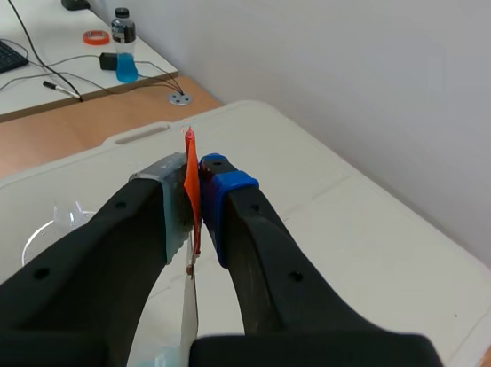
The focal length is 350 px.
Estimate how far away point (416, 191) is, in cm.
67.0
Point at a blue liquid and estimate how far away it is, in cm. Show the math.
Position in the image: (126, 72)
Edge pixels: (127, 53), (127, 82)
Span in pixels = 82 - 53 = 29 px
Real span: about 9.0 cm
Depth = focal length * real span / span in pixels = 350 * 9.0 / 29 = 108.6 cm
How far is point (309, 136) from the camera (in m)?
0.662
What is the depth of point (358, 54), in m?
0.666
